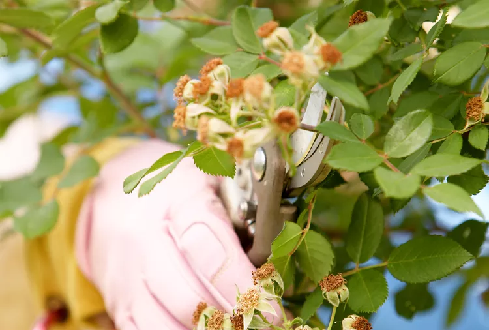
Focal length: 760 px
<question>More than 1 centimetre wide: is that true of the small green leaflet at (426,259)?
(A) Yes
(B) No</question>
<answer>A</answer>
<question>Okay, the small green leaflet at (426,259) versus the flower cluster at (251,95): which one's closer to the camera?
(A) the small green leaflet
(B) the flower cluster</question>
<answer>B</answer>
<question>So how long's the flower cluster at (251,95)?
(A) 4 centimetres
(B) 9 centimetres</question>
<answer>B</answer>
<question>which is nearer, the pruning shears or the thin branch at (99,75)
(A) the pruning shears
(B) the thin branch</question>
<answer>A</answer>
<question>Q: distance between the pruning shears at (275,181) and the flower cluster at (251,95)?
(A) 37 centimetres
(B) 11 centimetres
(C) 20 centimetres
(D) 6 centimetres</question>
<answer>B</answer>
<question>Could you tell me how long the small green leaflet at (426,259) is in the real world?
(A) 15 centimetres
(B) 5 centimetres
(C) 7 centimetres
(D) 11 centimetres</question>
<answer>B</answer>
